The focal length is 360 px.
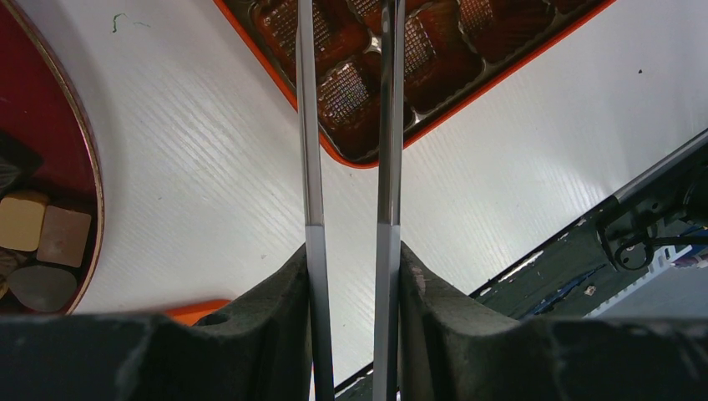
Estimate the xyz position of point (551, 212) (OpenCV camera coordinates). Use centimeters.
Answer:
(16.1, 0.9, 30.2)

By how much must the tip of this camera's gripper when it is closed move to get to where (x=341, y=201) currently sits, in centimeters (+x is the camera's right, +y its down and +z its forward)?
(-1.0, -1.9, 10.3)

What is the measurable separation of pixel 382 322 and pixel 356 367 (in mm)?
246

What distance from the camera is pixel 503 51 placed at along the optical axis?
182mm

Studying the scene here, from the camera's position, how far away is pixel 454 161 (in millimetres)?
260

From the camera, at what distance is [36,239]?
19.5 centimetres

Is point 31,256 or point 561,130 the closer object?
point 31,256

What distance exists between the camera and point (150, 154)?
8.26 inches

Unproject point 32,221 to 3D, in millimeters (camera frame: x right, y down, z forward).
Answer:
(-175, 11, 191)

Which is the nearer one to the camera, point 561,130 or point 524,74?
point 524,74

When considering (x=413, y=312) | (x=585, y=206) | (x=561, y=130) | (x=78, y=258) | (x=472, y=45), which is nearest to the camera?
(x=413, y=312)

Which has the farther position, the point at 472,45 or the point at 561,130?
the point at 561,130

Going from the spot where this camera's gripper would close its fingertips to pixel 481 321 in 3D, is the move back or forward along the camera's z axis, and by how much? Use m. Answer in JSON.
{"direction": "back", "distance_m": 0.078}

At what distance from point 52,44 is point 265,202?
13.4cm

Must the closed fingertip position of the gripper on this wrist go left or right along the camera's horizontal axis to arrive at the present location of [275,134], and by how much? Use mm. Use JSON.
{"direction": "left", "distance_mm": 50}

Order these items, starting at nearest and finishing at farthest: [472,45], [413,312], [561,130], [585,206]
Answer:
[413,312], [472,45], [561,130], [585,206]

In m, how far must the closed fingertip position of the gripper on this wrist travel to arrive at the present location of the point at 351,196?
0.106

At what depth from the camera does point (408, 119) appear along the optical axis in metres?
0.185

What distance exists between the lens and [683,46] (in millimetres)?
264

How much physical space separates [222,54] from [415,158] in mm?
136

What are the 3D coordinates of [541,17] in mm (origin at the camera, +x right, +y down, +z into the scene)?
(93, -94, 183)

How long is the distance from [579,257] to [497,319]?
312mm

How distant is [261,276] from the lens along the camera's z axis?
263 millimetres

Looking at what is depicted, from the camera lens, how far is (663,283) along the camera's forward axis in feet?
1.237

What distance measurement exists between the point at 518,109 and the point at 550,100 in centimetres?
2.6

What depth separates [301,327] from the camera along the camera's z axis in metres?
0.085

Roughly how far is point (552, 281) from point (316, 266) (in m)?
0.302
